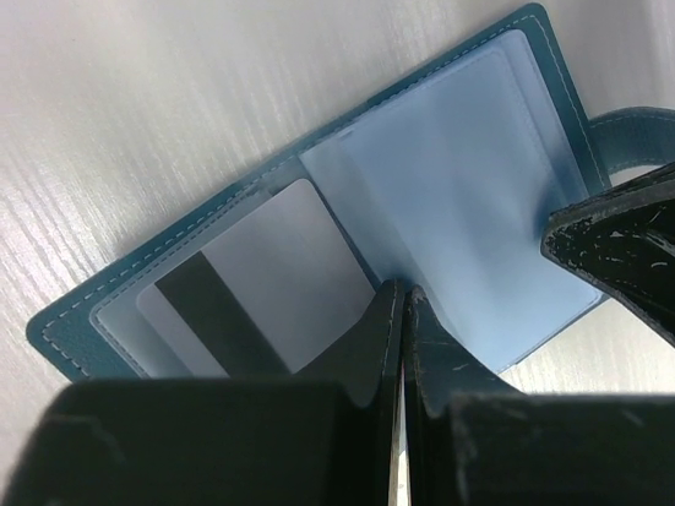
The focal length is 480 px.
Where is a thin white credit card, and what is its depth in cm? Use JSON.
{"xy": [265, 297], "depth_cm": 13.6}
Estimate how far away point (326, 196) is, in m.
0.134
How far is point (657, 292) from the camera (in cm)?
12.2
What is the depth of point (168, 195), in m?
0.129
